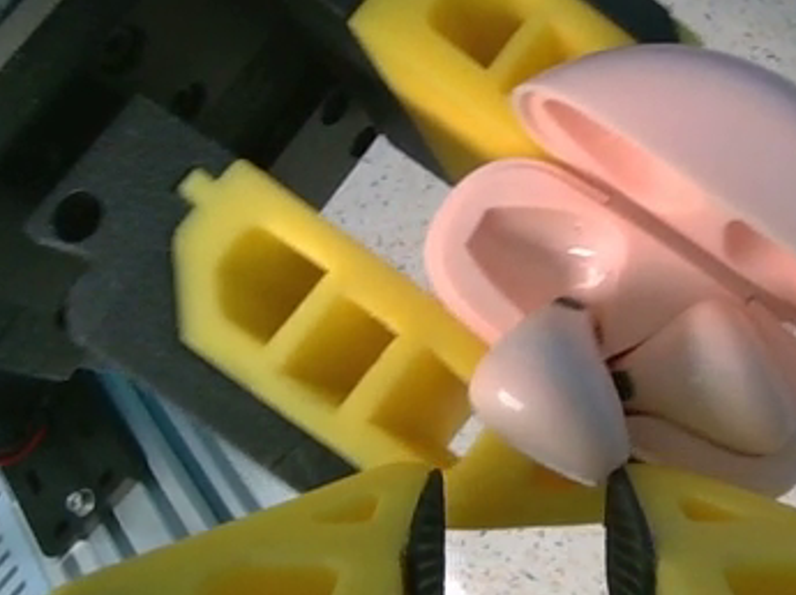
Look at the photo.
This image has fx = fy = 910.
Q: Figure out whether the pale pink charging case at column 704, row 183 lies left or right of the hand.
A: right
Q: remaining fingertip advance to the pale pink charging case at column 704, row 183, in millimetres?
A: 7 millimetres
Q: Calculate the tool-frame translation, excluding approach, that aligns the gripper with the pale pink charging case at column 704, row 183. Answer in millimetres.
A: 17 millimetres right; 34 millimetres up
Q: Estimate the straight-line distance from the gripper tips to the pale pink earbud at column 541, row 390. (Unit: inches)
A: 0.7 inches
